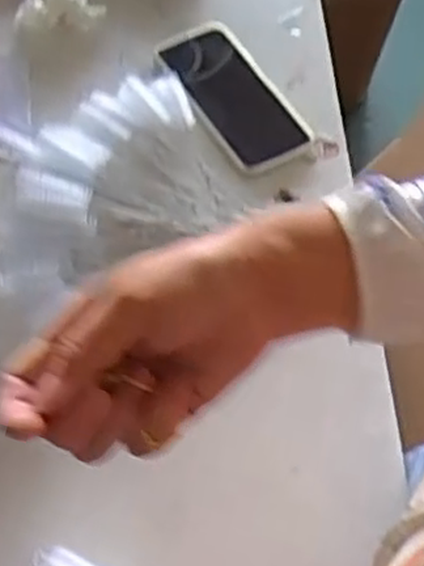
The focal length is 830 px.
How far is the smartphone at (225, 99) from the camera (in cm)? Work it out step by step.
Opposite edges: (182, 34), (284, 163)
Real span across the line of sight ≈ 15.0 cm
Span in the image = √((284 − 182)² + (163 − 34)²) = 164 px
Depth = focal length × real span ÷ span in the image = 830 × 15.0 ÷ 164 = 75.9 cm
